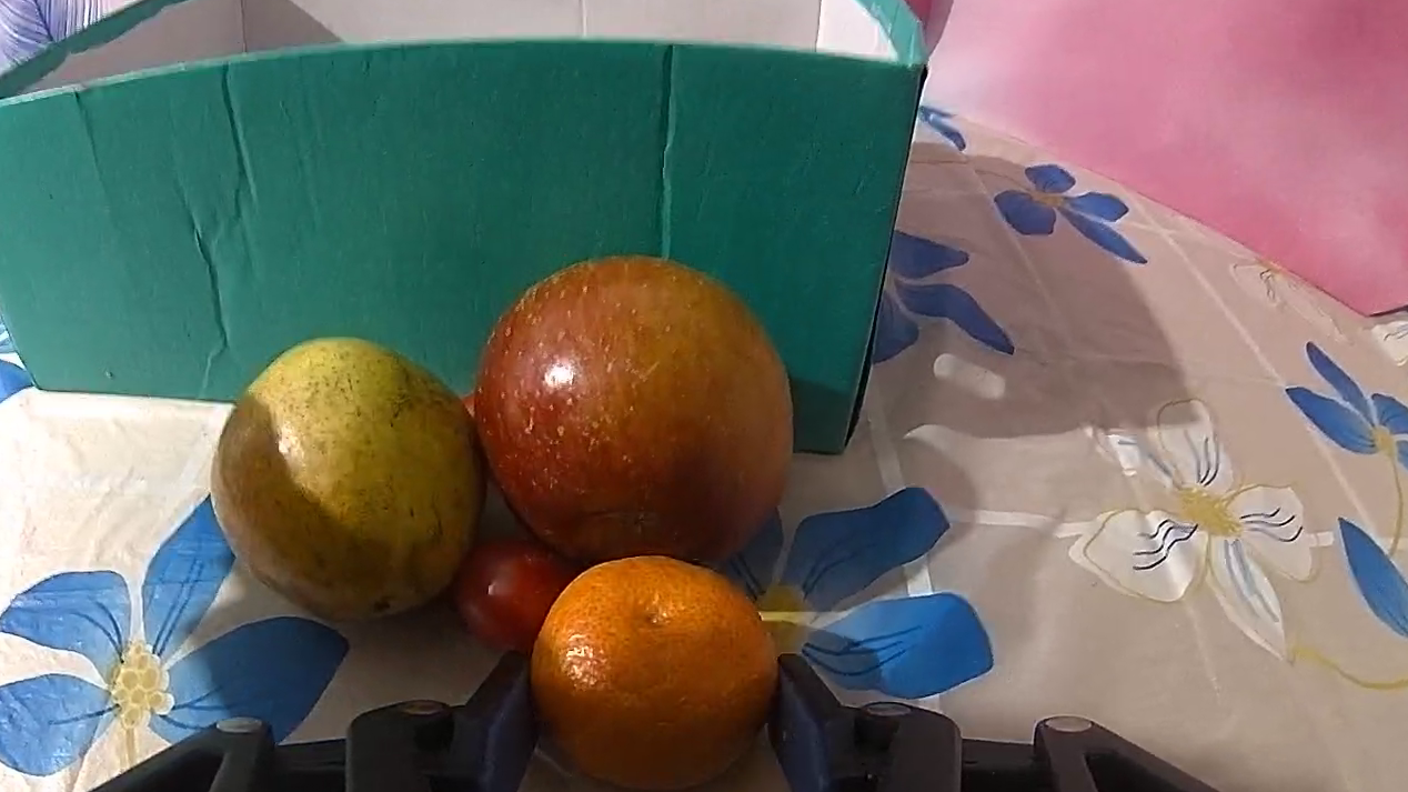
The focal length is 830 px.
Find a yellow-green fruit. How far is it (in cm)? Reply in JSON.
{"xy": [347, 462], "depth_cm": 15.1}
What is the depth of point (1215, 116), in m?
0.34
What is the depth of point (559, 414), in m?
0.15
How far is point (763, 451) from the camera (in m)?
0.16
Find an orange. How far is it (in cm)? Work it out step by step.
Position in the image: (654, 658)
Opposite edges: (538, 639), (768, 709)
Size in the image = sqrt((768 - 538)**2 + (709 - 639)**2) = 240 px
True size ~ 3.7 cm
Distance from the camera = focal length * true size / size in the image = 830 * 3.7 / 240 = 12.8 cm
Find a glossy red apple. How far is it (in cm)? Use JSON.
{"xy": [630, 392], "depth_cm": 14.9}
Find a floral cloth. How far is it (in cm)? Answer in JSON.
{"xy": [1136, 482], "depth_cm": 22.3}
